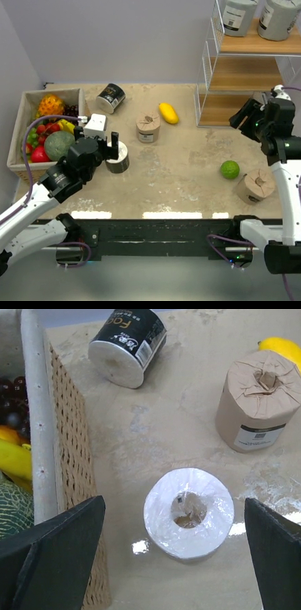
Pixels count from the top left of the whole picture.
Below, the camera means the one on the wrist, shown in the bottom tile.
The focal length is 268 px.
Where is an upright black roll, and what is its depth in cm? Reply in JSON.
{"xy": [189, 513], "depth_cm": 29.0}
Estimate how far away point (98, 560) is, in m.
0.33
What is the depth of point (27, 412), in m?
0.37
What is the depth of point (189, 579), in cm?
35.6
